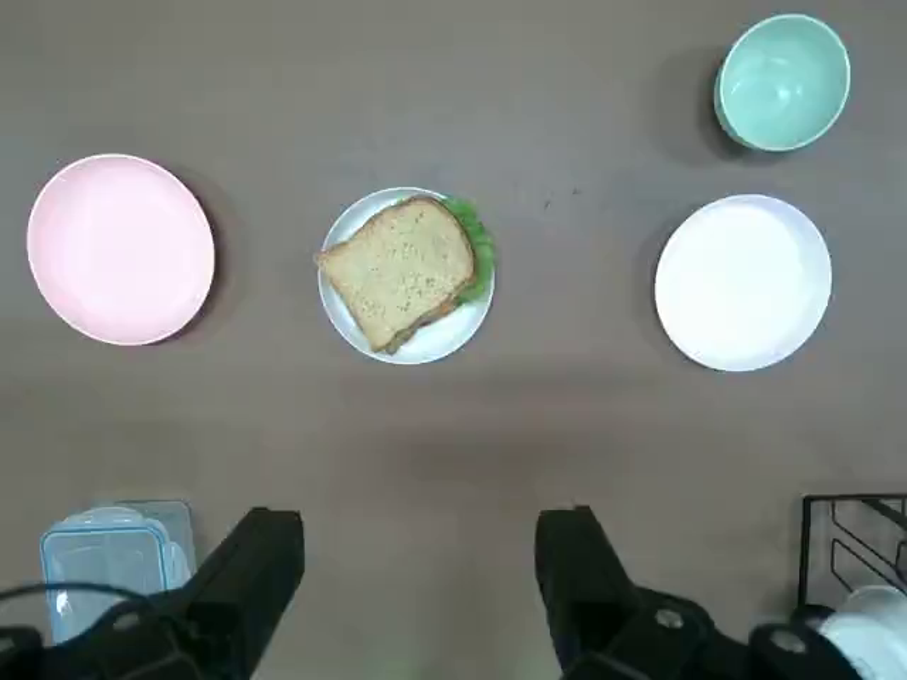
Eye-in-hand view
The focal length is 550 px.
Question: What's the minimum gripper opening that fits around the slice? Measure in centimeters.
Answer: 13.7

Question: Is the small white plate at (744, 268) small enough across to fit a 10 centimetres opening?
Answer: no

